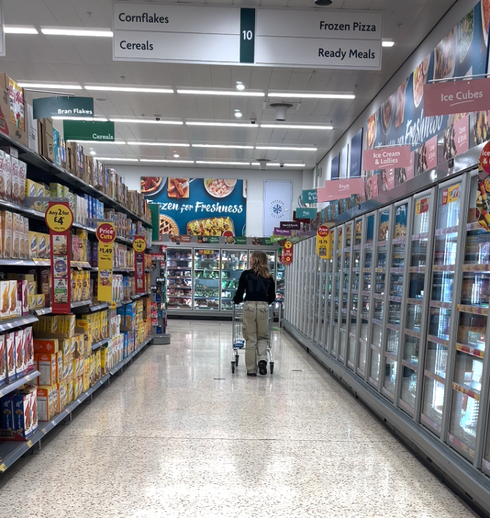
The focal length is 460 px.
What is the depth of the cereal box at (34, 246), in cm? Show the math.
Edges: (33, 231), (33, 257)
Real size: about 21.4 cm
Size in the image = 257 - 231 = 26 px
Distance from the camera = focal length * real size / size in the image = 460 * 21.4 / 26 = 378.6 cm
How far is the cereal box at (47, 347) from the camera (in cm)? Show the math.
Edges: (33, 346), (58, 346)
Real size: about 21.4 cm
Size in the image = 58 - 33 = 25 px
Distance from the camera = focal length * real size / size in the image = 460 * 21.4 / 25 = 393.8 cm
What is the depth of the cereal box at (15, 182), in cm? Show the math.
Edges: (15, 157), (15, 202)
Real size: about 32.5 cm
Size in the image = 202 - 157 = 45 px
Distance from the camera = focal length * real size / size in the image = 460 * 32.5 / 45 = 332.2 cm
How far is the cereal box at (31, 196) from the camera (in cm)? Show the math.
Edges: (31, 180), (32, 208)
Real size: about 23.1 cm
Size in the image = sqrt((32 - 31)^2 + (208 - 180)^2) = 28 px
Distance from the camera = focal length * real size / size in the image = 460 * 23.1 / 28 = 379.5 cm
